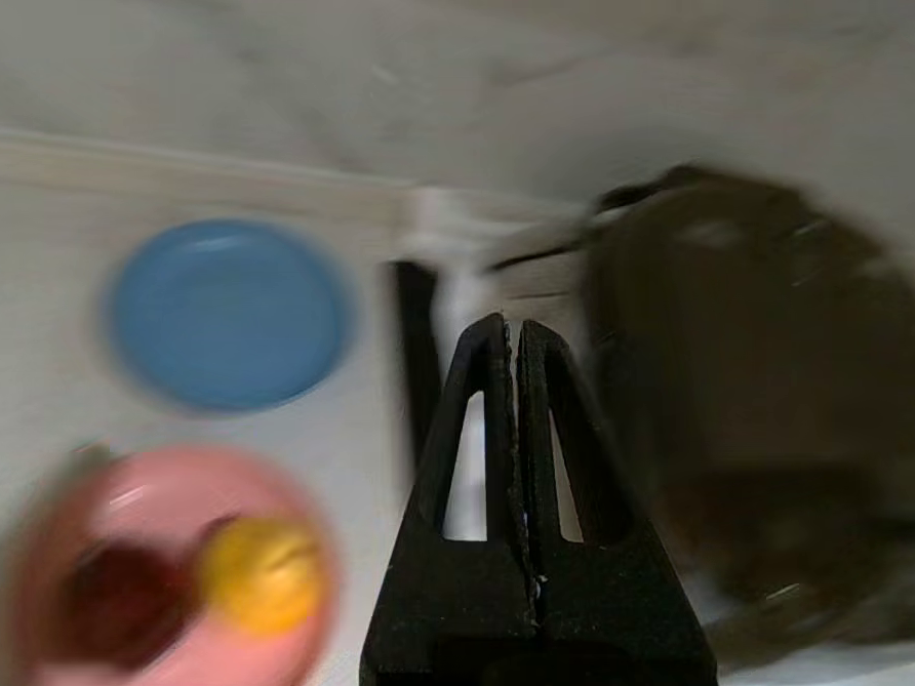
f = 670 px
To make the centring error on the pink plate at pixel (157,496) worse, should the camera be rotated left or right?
Right.
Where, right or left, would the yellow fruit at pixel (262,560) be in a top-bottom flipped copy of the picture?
Left.
